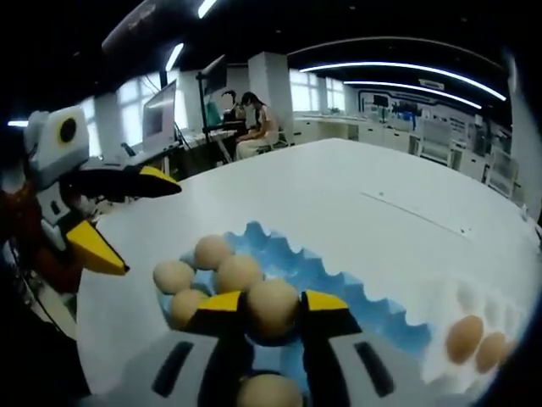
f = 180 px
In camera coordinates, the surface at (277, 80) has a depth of 3343 millimeters.
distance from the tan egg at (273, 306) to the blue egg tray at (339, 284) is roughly 69 millimeters
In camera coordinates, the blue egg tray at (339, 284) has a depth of 138 millimeters.
